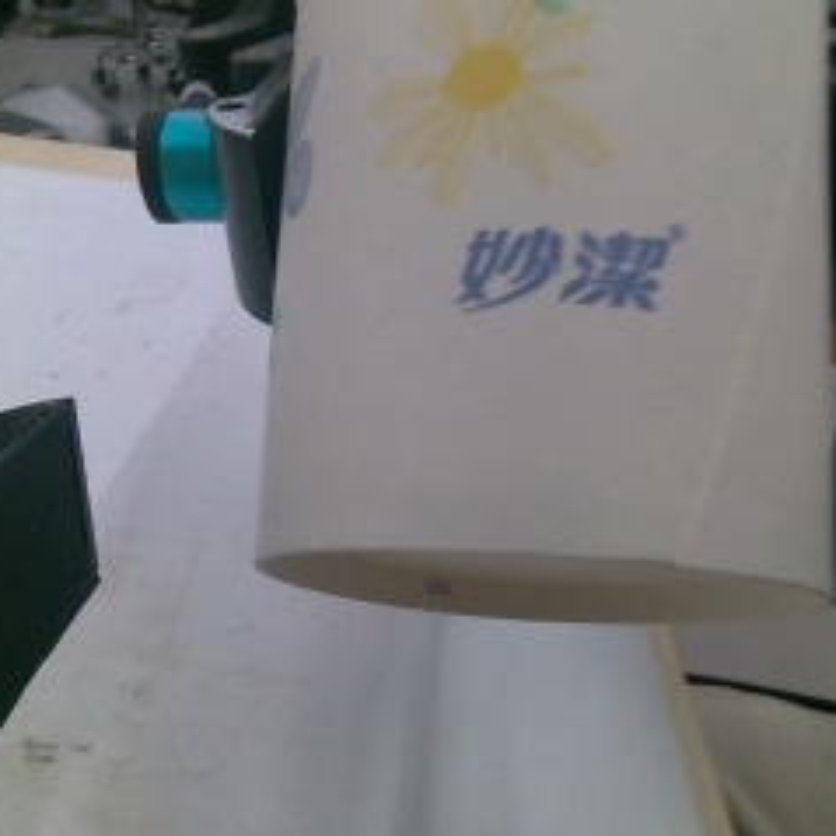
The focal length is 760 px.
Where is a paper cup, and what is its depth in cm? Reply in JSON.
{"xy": [547, 393], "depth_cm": 7.1}
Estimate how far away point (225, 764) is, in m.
0.186
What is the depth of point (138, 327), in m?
0.346
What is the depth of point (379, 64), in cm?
7.9
